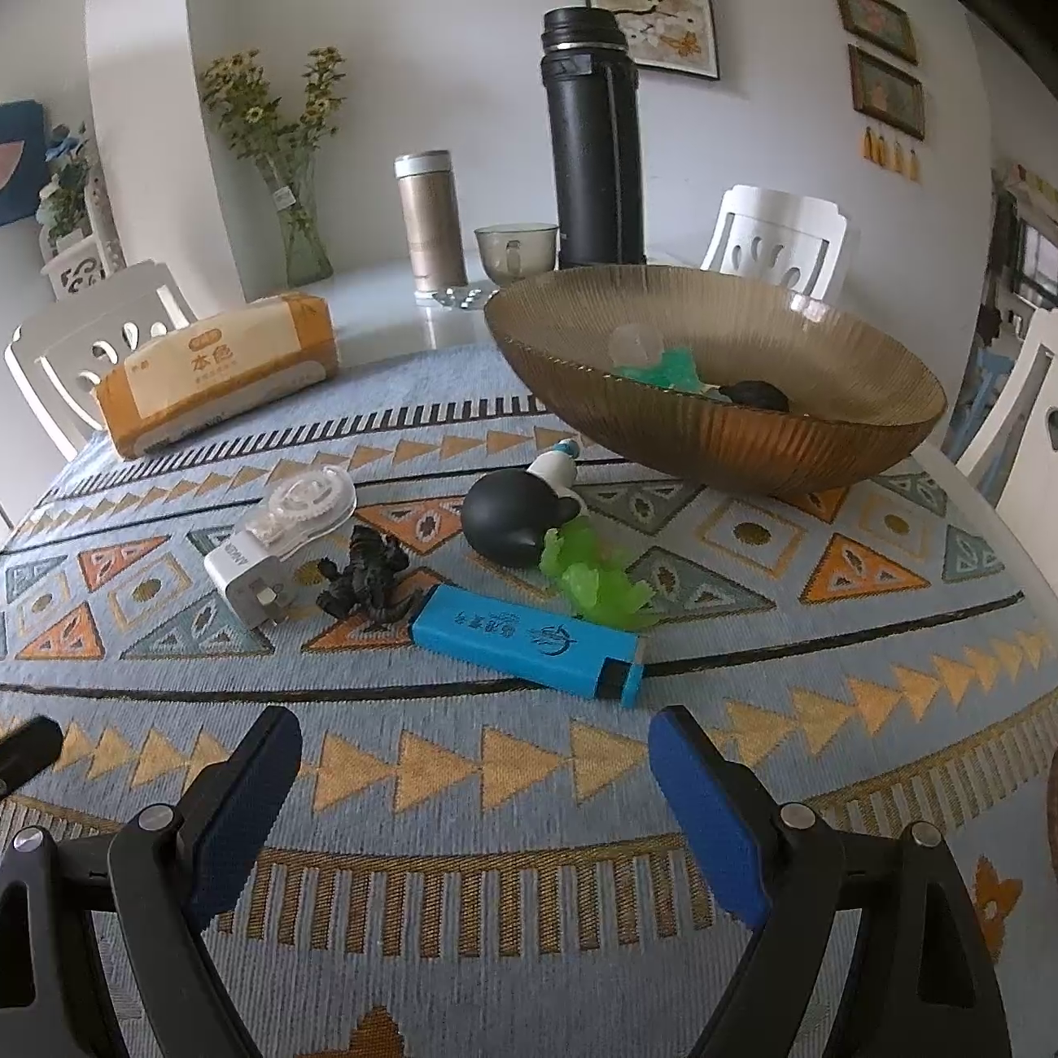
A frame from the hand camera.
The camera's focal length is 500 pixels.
Question: The charger should sit in the middle of the final image. Trimming is not allowed, only adding canvas: which side, left or right?
Answer: left

Question: Which side of the image centre has room free of the charger, left or right?
Answer: right

